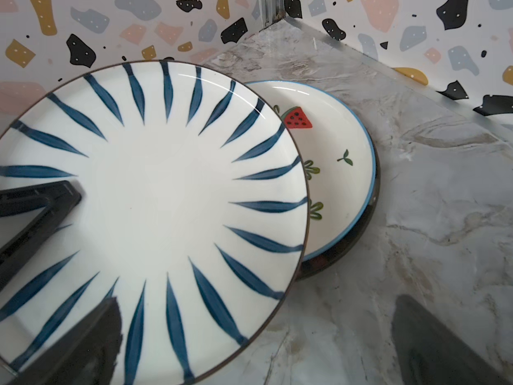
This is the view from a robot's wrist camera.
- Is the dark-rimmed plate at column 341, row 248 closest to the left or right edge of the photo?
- right
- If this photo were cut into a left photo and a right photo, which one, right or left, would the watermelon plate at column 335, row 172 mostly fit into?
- right
